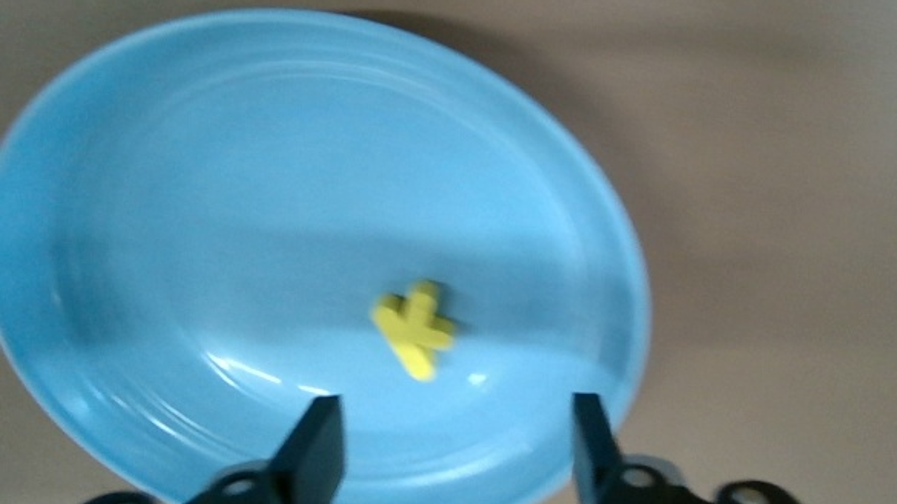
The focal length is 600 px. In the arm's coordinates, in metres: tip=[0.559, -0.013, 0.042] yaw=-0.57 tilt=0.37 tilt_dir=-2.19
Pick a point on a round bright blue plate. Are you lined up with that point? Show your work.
Round bright blue plate: at (184, 129)
Going straight down, the gripper lands at: (466, 324)
Gap right in the picture: about -0.077 m
Gap up in the picture: about 0.073 m
Picture right, in the arm's axes = (cos(yaw), sin(yaw)) = (cos(-0.57), sin(-0.57)) = (0.842, -0.540)
Picture up, in the arm's axes = (-sin(yaw), cos(yaw)) = (0.540, 0.842)
Move = gap right * picture right + gap up * picture up = -0.077 * (0.842, -0.540) + 0.073 * (0.540, 0.842) = (-0.025, 0.103) m
Goal = tip + move = (0.559, -0.013) + (-0.025, 0.103) = (0.534, 0.090) m
Distance to move = sqrt((-0.025)^2 + 0.103^2) = 0.106 m
Lined up (within 0.02 m)? 0.106 >= 0.02, so no
